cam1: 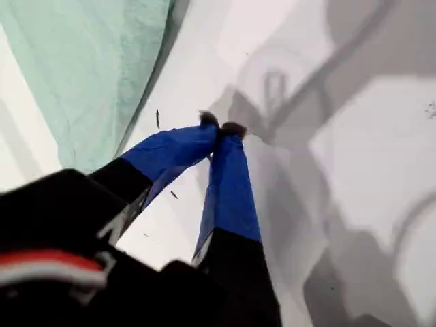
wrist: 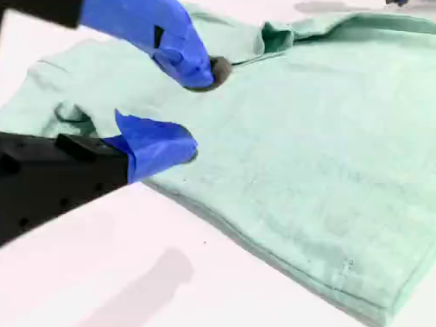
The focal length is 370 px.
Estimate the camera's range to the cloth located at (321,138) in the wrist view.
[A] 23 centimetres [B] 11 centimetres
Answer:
[A]
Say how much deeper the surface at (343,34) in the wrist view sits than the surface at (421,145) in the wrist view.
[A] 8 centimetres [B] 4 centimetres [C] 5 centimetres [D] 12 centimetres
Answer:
[D]
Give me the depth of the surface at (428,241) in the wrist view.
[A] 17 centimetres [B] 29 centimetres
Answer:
[A]
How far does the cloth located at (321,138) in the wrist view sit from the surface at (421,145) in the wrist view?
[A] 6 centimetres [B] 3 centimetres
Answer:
[A]
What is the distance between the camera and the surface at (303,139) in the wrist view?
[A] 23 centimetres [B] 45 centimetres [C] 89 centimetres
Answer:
[A]
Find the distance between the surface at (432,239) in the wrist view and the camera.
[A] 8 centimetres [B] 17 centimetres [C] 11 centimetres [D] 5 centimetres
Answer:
[B]
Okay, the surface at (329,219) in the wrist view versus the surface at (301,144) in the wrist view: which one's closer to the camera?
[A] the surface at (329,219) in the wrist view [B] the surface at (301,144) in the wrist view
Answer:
[A]
